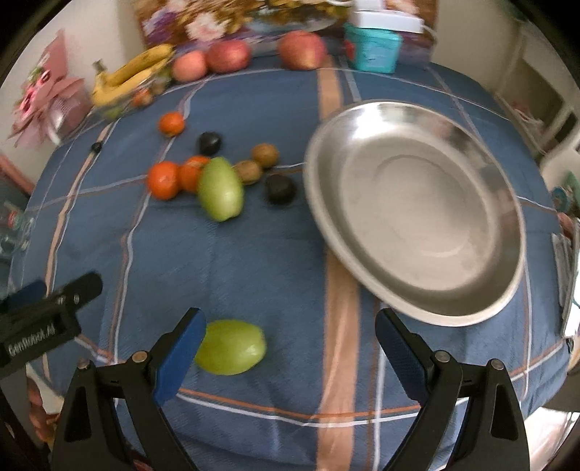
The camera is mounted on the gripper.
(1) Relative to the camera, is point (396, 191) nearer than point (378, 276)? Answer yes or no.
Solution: No.
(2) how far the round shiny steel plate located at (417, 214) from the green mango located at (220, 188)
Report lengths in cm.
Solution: 17.3 centimeters.
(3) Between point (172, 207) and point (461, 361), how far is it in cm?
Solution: 30.8 centimeters.
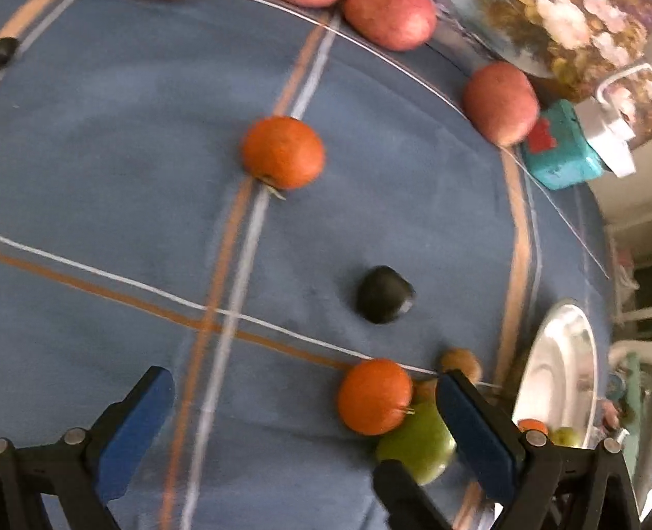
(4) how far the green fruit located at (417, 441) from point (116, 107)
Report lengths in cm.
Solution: 22.2 centimeters.
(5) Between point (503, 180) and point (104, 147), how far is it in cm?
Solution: 29.8 centimeters.
